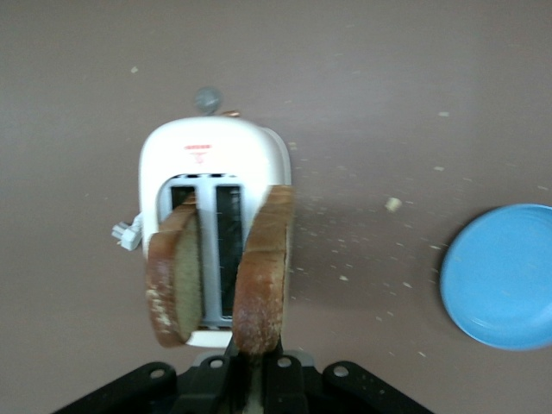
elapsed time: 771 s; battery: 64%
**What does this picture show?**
It shows a black gripper holding a slice of bread over a white toaster that has another slice at one slot, with a blue plate off to the right.

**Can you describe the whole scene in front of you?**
A white toaster sits on a plain brownish-grey surface, with one slice of bread at its left slot and another held in my black gripper. Crumbs are scattered over the surface, and a blue plate is partly in view on the right.

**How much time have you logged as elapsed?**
The elapsed time is 771 s.

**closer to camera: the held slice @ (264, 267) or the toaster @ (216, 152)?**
the held slice

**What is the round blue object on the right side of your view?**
It looks like a blue plate.

